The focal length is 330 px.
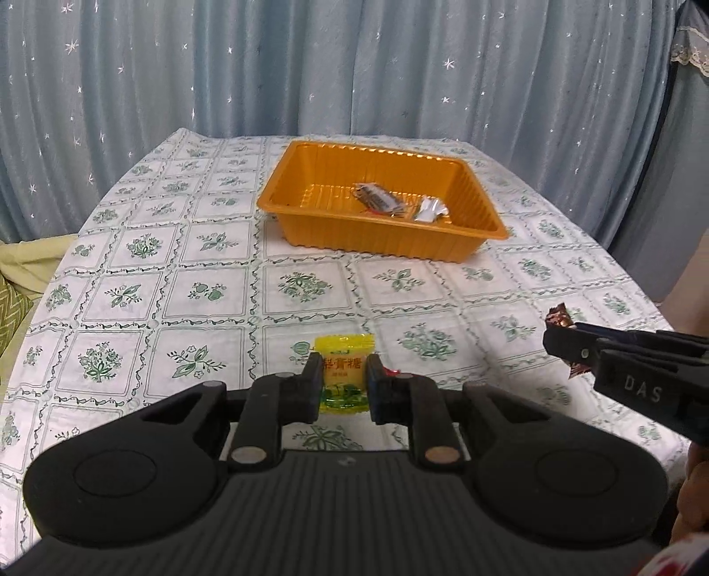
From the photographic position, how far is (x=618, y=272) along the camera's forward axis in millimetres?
403

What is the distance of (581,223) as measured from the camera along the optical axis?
115.2 cm

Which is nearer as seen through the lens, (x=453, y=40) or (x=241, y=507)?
(x=241, y=507)

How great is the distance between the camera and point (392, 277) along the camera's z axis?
35.8 centimetres

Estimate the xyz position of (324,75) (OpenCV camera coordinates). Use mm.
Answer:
(-50, -477, 665)

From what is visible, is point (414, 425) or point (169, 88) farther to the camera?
point (169, 88)

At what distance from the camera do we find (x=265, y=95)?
72.8cm

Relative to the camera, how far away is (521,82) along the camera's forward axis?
2.559 feet

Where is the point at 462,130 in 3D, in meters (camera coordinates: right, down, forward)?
(0.326, -0.416, 0.816)

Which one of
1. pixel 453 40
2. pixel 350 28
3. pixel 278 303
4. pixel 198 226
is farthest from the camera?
pixel 453 40

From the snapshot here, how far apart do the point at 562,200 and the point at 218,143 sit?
127.8 centimetres

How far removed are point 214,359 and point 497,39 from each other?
1032mm

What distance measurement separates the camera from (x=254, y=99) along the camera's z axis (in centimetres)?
72.1

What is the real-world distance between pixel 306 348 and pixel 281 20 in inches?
30.13

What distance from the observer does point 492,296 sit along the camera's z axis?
34.3 centimetres

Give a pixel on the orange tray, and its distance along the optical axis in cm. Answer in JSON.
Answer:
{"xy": [382, 246], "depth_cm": 36.9}

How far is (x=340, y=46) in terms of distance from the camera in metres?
0.618

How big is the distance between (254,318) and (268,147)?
483 millimetres
